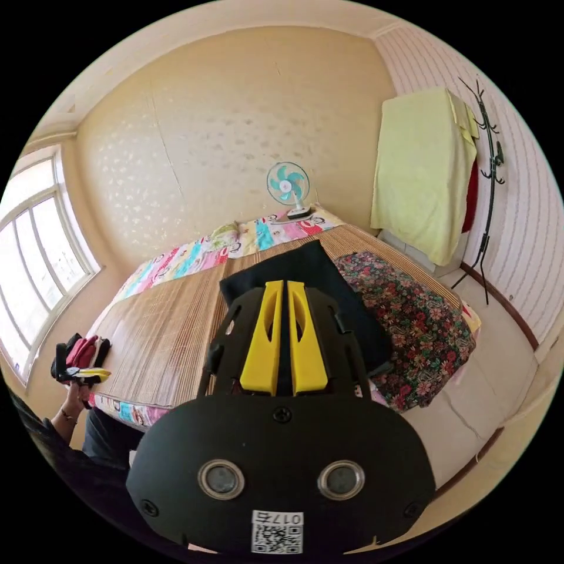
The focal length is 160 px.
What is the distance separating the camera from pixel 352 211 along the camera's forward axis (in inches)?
57.79

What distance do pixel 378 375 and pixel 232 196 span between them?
1.57 meters

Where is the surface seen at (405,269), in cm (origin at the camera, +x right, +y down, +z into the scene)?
(40.9, -6.4, 46.4)

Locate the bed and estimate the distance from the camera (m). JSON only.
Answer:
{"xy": [164, 329], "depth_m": 0.608}

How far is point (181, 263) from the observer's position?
3.786 feet

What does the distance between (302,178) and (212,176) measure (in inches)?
31.28

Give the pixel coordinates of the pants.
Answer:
(346, 306)

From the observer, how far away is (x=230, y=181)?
1.22 metres

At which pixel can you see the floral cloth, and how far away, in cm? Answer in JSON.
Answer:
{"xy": [423, 329], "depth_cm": 29.3}

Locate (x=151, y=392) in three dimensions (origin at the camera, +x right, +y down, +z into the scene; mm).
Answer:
(-436, 344, 376)

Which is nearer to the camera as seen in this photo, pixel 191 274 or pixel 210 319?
pixel 210 319

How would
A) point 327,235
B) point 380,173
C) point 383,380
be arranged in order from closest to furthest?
point 383,380 < point 327,235 < point 380,173

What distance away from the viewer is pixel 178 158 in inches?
39.68

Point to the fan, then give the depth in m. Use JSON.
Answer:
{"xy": [288, 185], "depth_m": 1.077}

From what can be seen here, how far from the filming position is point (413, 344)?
0.28 meters

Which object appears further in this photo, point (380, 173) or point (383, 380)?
point (380, 173)

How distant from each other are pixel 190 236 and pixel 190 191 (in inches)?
17.44

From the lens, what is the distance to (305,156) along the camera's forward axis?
44.94 inches

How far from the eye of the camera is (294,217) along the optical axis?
48.72 inches

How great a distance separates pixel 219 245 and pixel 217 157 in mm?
794

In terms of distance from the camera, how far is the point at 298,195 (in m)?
1.13
